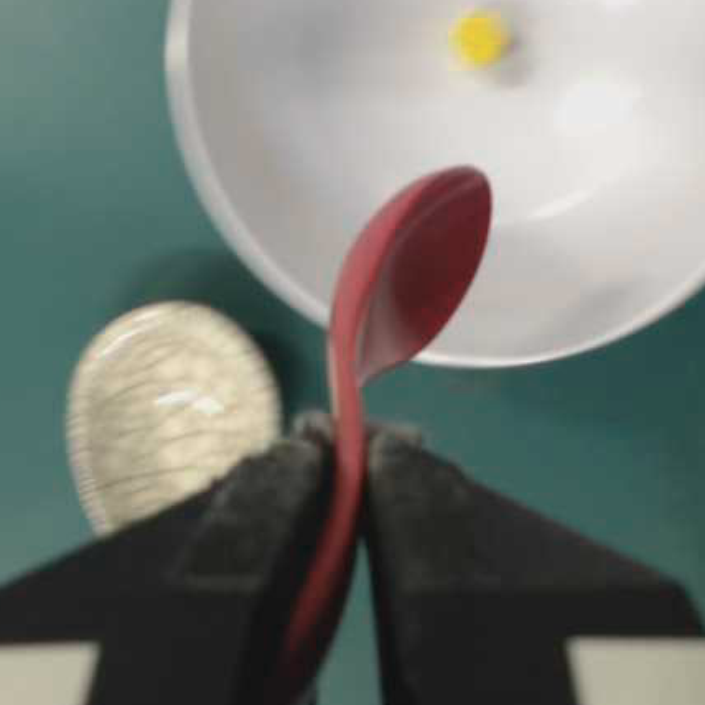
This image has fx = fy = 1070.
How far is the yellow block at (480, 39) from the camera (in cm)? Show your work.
True size ≈ 1.6 cm
Edge pixels: (457, 55), (506, 22)
Apparent size = √((506 - 457)² + (55 - 22)²) = 59 px
Distance from the camera = focal length × true size / apparent size = 1070 × 1.6 / 59 = 29.0 cm
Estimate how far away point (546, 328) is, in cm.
27.8
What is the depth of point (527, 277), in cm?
29.8
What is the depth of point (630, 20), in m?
0.30
